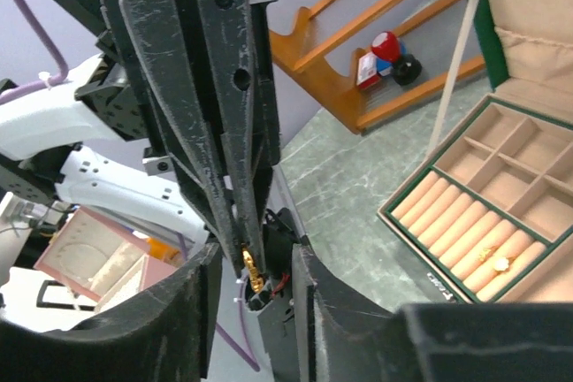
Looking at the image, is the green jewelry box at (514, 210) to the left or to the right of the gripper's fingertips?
Right

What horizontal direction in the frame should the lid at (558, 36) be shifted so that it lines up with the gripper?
Left

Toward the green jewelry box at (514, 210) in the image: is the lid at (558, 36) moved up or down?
Down

